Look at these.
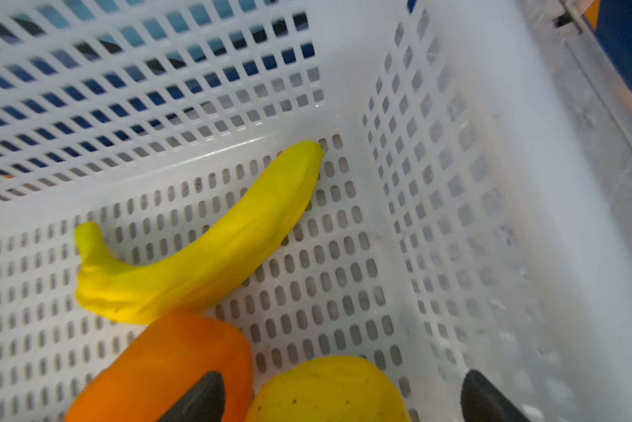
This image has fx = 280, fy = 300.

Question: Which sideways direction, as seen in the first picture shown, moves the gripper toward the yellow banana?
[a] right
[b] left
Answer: [b] left

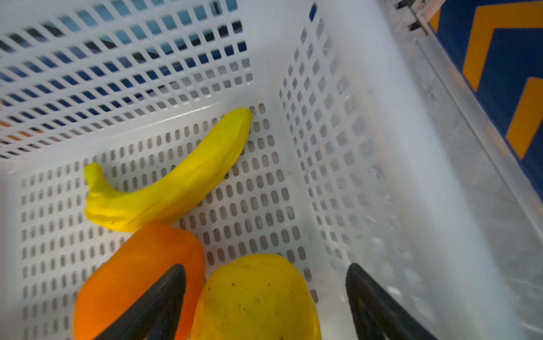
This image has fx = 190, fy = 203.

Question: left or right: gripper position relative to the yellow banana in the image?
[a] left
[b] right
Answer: [b] right

